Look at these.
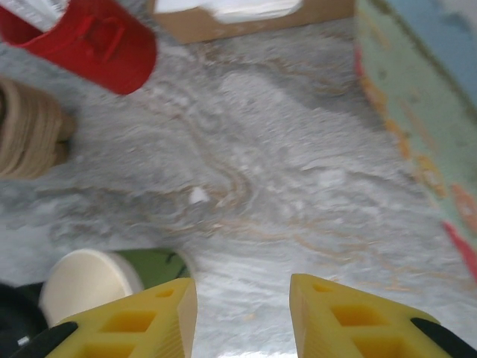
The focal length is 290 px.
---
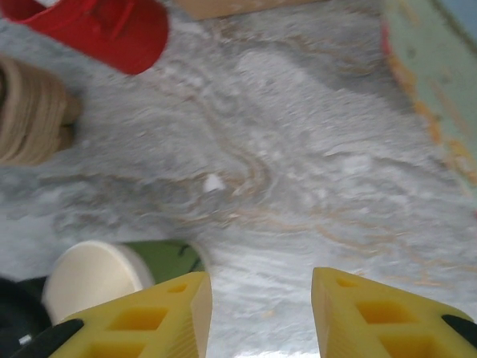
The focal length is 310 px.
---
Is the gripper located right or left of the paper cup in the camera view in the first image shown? Right.
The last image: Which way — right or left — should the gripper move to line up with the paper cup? Left.
